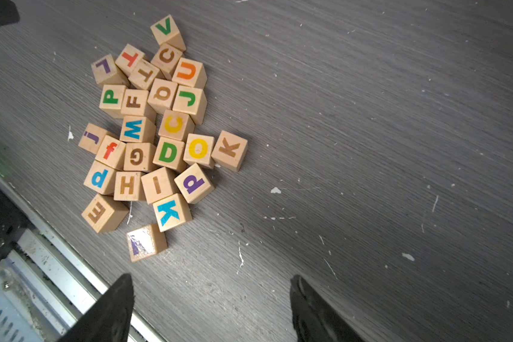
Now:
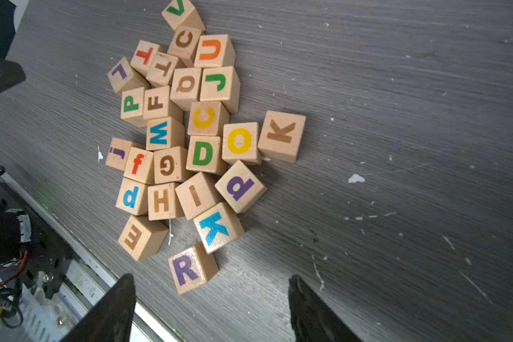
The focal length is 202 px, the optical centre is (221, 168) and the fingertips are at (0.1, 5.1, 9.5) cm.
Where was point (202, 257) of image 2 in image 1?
[155, 234]
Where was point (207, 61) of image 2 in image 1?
[183, 80]
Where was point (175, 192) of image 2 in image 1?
[140, 180]
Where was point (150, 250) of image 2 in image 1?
[110, 225]
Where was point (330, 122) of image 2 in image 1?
[265, 147]
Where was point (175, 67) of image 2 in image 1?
[155, 76]
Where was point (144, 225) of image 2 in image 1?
[108, 203]
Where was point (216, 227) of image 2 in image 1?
[171, 212]
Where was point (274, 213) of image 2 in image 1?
[217, 207]
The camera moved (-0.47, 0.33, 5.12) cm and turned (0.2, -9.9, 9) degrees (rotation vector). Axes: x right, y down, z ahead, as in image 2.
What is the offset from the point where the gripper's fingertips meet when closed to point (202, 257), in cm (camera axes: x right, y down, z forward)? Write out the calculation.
Match in image 1: (155, 234)
Lens distortion: small
Corrected for the turn = (155, 234) rotated by (-0.2, 9.9, -9) degrees = (202, 239)
Parallax in y = 239 − 257 = -18 px
Pixels from centre = 239 − 168 = 71 px
Depth = (focal length × move down − pixels from centre × move ahead) ÷ parallax = (202 × 0.33 − 71 × 5.12) ÷ (-18) = (66.66 − 363.52) ÷ (-18) = -296.86 ÷ (-18) = 16.5 cm
Right of the camera ≈ -1.5 cm
Down from the camera ≈ 6.8 cm
Offset = (right, down, depth) − fingertips = (-1.5, 6.8, 16.5) − (0.1, 5.1, 9.5) = (-1.6, 1.7, 7.0) cm
Between the fingers? no
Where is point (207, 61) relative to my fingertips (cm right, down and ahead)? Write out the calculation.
Match in image 1: (183, 80)
Lens distortion: small
Corrected for the turn = (183, 80) rotated by (-0.2, 9.9, -9) degrees = (205, 87)
Parallax in y = 87 − 61 = 26 px
Pixels from centre = 87 − 168 = -81 px
Depth = (focal length × move down − pixels from centre × move ahead) ÷ parallax = (202 × 0.33 − (-81) × 5.12) ÷ 26 = (66.66 − (-414.72)) ÷ 26 = 481.38 ÷ 26 = 18.5 cm
Right of the camera ≈ -1.3 cm
Down from the camera ≈ -9.1 cm
Offset = (right, down, depth) − fingertips = (-1.3, -9.1, 18.5) − (0.1, 5.1, 9.5) = (-1.4, -14.2, 9.0) cm
Between the fingers? no
